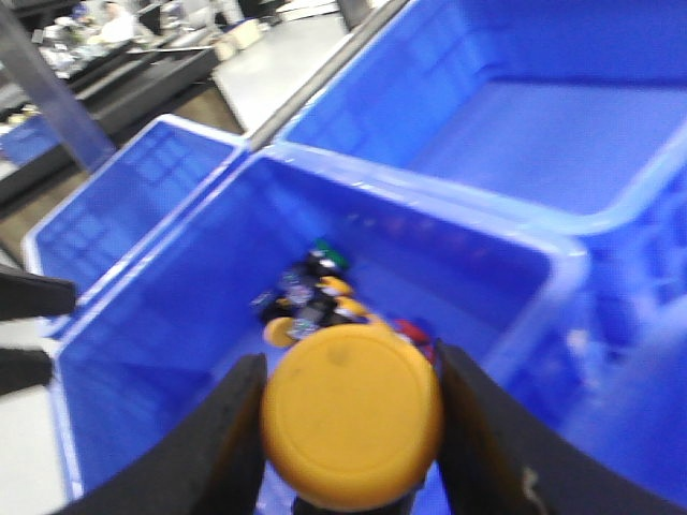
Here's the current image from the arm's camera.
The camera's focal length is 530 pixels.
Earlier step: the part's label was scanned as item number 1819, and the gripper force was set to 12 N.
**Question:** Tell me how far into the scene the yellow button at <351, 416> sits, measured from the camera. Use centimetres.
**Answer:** approximately 10.5 cm

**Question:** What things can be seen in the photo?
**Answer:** Blue bins, a round orange-domed object, small colourful parts, dark gripper fingers

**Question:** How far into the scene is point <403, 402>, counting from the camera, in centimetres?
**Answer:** approximately 10.6 cm

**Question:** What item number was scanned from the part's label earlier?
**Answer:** The scanned item number was 1819.

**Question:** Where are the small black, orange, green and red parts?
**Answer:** They are in a blue bin, behind the dome between the gripper's fingers.

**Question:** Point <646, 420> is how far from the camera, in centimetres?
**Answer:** approximately 22.7 cm

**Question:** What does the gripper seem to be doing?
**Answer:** It seems to be picking up or sorting small domed parts at a blue bin.

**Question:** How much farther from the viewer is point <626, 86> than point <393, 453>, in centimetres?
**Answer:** approximately 48.5 cm

